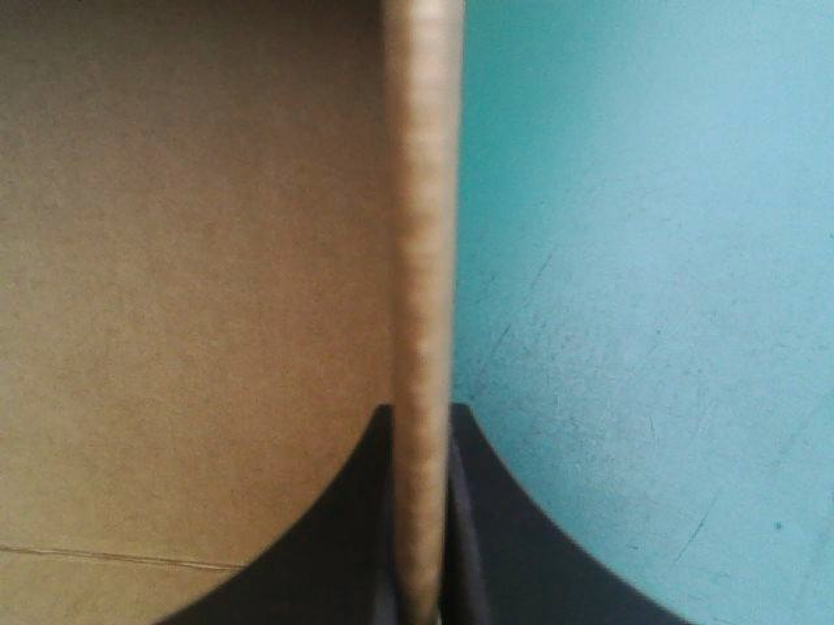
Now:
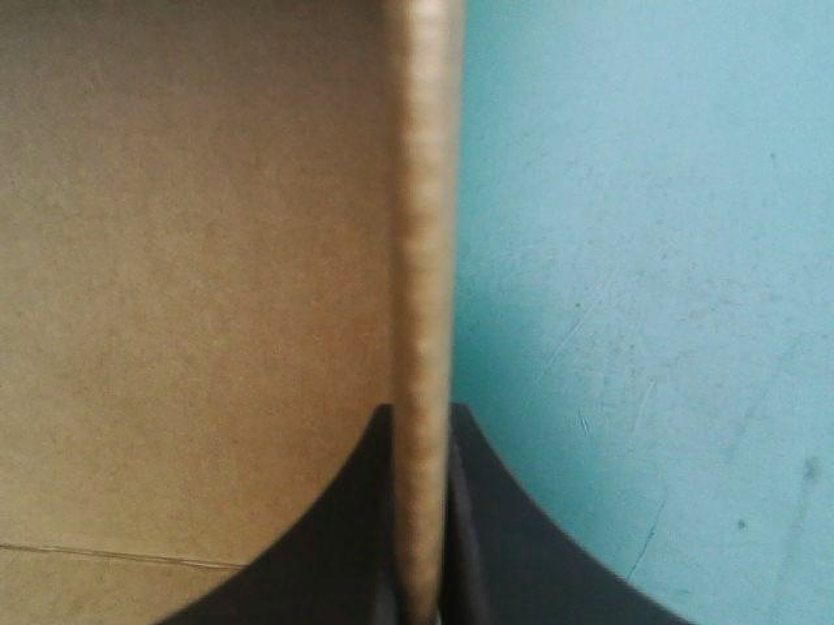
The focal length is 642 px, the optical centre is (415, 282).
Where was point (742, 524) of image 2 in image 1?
[777, 525]
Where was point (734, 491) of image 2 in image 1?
[774, 499]
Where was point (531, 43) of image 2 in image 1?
[638, 122]
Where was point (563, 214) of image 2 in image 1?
[651, 258]
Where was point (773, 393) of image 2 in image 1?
[815, 424]
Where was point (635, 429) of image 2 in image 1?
[694, 437]
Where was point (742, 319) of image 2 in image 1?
[794, 361]
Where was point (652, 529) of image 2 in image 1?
[701, 520]
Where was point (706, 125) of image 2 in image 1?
[779, 204]
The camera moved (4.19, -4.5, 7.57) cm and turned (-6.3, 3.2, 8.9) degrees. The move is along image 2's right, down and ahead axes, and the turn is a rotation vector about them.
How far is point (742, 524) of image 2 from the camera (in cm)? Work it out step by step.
In image 1: (777, 525)
Lens distortion: small
Corrected for the turn = (777, 525) rotated by (6.3, -3.2, -8.9) degrees = (747, 390)
Disparity in y = 390 − 524 = -134 px
Pixels from centre = 390 − 282 = 108 px
Depth = (focal length × move down − pixels from centre × move ahead) / disparity = (642 × (-4.5) − 108 × 7.57) / (-134) = (-2889 − 817.56) / (-134) = -3706.56 / (-134) = 27.7 cm
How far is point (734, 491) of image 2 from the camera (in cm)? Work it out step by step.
In image 1: (774, 499)
Lens distortion: small
Corrected for the turn = (774, 499) rotated by (6.3, -3.2, -8.9) degrees = (742, 366)
Disparity in y = 366 − 491 = -125 px
Pixels from centre = 366 − 282 = 84 px
Depth = (focal length × move down − pixels from centre × move ahead) / disparity = (642 × (-4.5) − 84 × 7.57) / (-125) = (-2889 − 635.88) / (-125) = -3524.88 / (-125) = 28.2 cm
